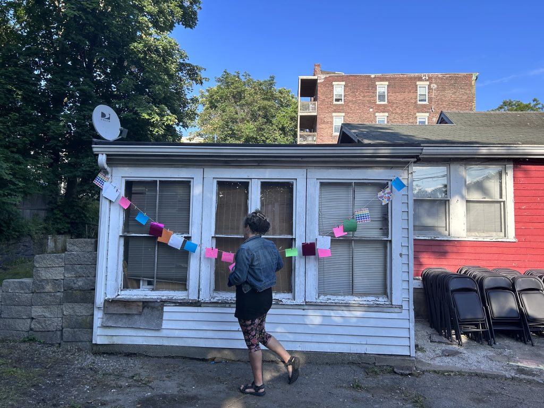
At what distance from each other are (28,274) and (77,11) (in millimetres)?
9433

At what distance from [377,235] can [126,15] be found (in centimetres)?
1318

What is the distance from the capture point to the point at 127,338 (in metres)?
4.47

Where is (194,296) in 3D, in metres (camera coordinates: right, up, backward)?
(-0.98, -1.16, -4.46)

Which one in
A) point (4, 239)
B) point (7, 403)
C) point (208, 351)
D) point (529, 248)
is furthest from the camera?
point (4, 239)

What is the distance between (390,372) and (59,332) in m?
4.20

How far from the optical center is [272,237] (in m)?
4.56

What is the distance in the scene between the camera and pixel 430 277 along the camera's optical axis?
5.77m

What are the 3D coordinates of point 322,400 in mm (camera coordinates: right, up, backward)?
(497, -1943, -3506)

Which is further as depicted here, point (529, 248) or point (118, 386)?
point (529, 248)

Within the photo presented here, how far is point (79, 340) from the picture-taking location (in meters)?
4.55

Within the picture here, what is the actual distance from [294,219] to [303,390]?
1.94 m

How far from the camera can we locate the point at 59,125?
37.9 feet

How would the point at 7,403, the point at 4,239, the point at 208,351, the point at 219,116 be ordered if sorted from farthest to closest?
the point at 219,116 → the point at 4,239 → the point at 208,351 → the point at 7,403

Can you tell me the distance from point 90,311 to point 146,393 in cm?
155

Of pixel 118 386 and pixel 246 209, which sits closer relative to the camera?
pixel 118 386

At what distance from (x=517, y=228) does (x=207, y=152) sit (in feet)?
19.6

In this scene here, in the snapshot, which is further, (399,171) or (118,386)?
(399,171)

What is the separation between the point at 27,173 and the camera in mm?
10461

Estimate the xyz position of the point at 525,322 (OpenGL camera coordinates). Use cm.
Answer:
(367, -172, -512)

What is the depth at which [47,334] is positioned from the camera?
4.62 m

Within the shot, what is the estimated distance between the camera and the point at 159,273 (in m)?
4.62

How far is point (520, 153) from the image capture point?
21.0 feet
